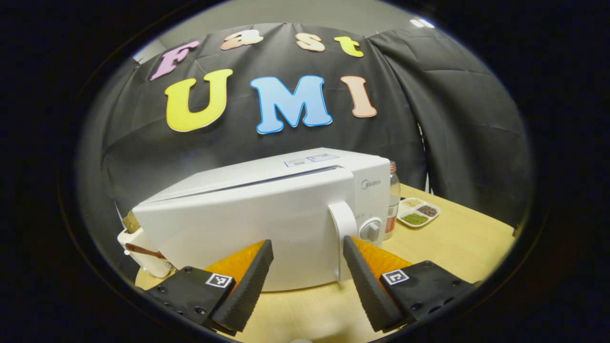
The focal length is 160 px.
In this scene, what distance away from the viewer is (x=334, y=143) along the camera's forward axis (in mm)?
722

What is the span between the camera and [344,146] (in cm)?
74.0

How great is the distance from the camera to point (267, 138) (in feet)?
2.03

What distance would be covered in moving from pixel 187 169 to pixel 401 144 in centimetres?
117.6

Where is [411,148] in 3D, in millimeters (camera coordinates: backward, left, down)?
(-832, -720, -194)

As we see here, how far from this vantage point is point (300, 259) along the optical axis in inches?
7.36

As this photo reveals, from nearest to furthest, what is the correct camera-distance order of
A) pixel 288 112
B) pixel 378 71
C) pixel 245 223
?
pixel 245 223, pixel 288 112, pixel 378 71

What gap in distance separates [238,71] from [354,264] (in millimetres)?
860

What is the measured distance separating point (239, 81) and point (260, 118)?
257mm

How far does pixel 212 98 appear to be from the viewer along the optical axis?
500 mm

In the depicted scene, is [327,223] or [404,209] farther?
[404,209]

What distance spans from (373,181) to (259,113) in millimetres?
578

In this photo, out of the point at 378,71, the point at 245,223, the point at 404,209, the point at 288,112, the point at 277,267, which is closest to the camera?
the point at 245,223

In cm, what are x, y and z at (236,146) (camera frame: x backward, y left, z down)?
(-57.7, 28.2, -13.3)

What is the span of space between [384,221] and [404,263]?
0.17 meters

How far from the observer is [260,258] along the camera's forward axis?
10.4 cm

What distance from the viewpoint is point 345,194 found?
0.565ft

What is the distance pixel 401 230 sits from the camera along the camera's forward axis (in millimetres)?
373

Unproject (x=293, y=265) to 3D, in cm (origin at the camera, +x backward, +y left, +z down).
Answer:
(-18.8, 1.7, 15.5)

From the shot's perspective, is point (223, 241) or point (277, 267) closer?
point (223, 241)

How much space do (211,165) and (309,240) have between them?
0.55 meters

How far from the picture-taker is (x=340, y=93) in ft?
2.29
